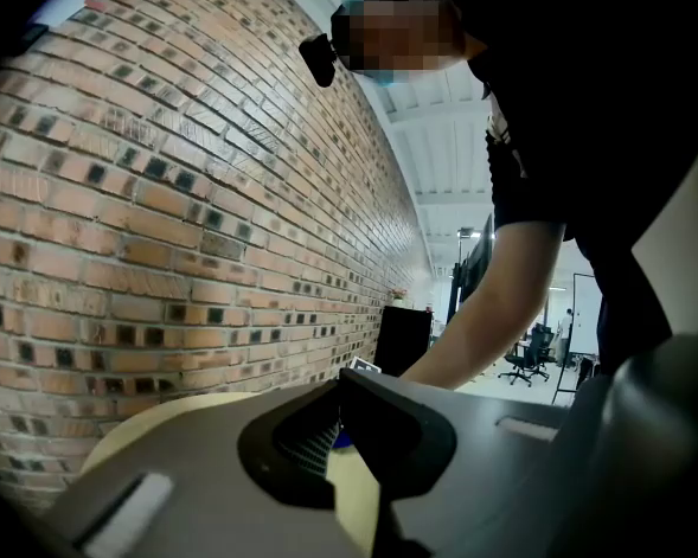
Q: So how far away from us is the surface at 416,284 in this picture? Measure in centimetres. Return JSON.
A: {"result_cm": 306.9}
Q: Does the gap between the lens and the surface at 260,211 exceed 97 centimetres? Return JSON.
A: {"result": false}
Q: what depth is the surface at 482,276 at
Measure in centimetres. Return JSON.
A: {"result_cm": 94.8}
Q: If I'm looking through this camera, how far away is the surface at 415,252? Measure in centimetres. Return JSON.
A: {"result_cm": 268.5}
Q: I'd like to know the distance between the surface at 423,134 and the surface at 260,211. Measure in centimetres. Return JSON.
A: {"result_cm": 195.4}
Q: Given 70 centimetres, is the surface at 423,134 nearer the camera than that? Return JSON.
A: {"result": false}
